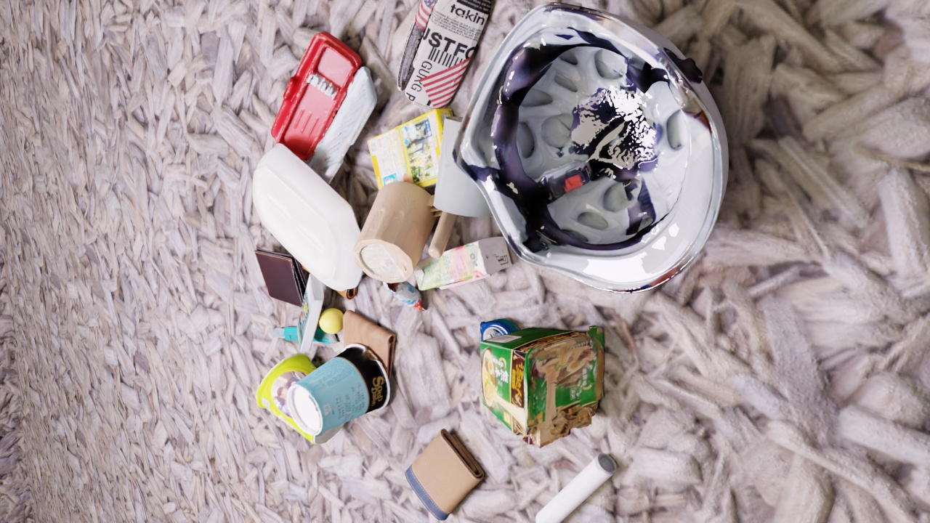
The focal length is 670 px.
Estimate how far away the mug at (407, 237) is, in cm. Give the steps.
Endpoints: (424, 189), (383, 282)
True size ≈ 12.8 cm
Apparent size = √((424 − 383)² + (282 − 189)²) = 102 px
Depth = focal length × true size / apparent size = 670 × 12.8 / 102 = 84.1 cm
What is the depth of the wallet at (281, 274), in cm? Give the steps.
Endpoints: (257, 262), (308, 273)
True size ≈ 8.7 cm
Apparent size = √((308 − 257)² + (273 − 262)²) = 52 px
Depth = focal length × true size / apparent size = 670 × 8.7 / 52 = 112.1 cm
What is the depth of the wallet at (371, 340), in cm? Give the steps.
Endpoints: (346, 310), (390, 378)
True size ≈ 12.4 cm
Apparent size = √((390 − 346)² + (378 − 310)²) = 81 px
Depth = focal length × true size / apparent size = 670 × 12.4 / 81 = 102.6 cm
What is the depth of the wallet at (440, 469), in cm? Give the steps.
Endpoints: (467, 449), (419, 499)
True size ≈ 9.8 cm
Apparent size = √((467 − 419)² + (499 − 449)²) = 69 px
Depth = focal length × true size / apparent size = 670 × 9.8 / 69 = 95.2 cm
